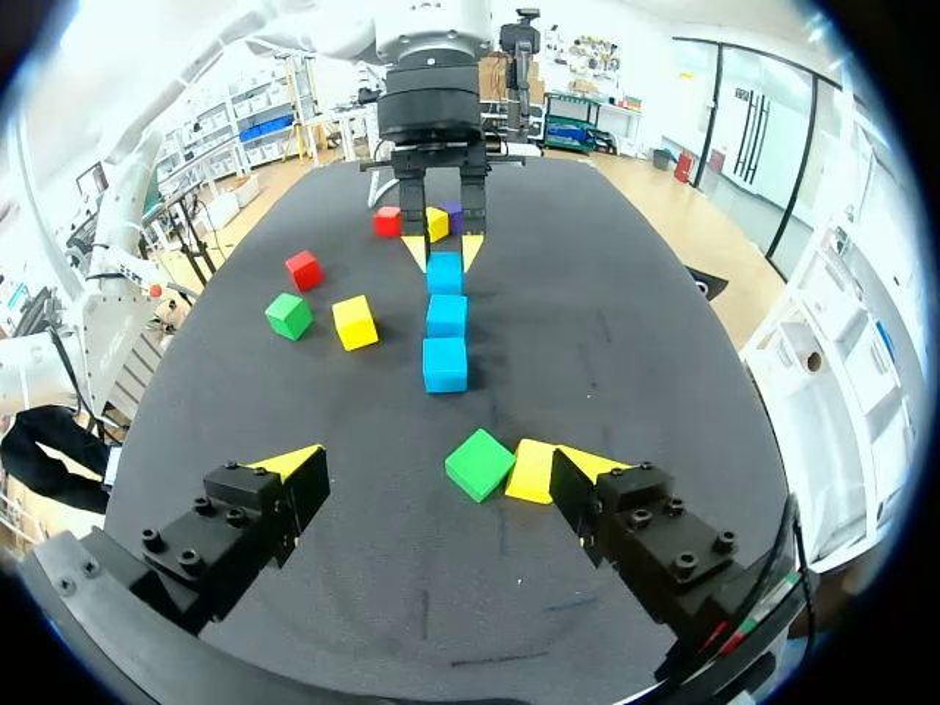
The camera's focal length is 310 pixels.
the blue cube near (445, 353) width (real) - 3 cm
